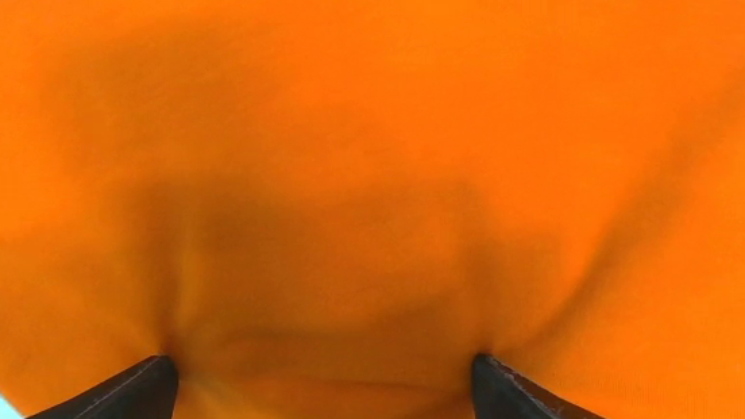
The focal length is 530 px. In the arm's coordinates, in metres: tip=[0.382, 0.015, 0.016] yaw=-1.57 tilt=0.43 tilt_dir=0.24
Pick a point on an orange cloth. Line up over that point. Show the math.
Orange cloth: pixel (316, 176)
Spot straight below the gripper: (321, 365)
Gap right in the picture ≈ -0.001 m
Gap up in the picture ≈ 0.053 m
Picture right, in the arm's axes = (cos(yaw), sin(yaw)) = (cos(-1.57), sin(-1.57)) = (0.001, -1.000)
Picture up, in the arm's axes = (-sin(yaw), cos(yaw)) = (1.000, 0.001)
Move = gap right × picture right + gap up × picture up = -0.001 × (0.001, -1.000) + 0.053 × (1.000, 0.001) = (0.053, 0.001) m
Target = tip + move = (0.382, 0.015) + (0.053, 0.001) = (0.435, 0.016) m
Length of the move = √(0.053² + 0.001²) = 0.053 m
Lined up already (within 0.02 m)? 0.053 ≥ 0.02, so no
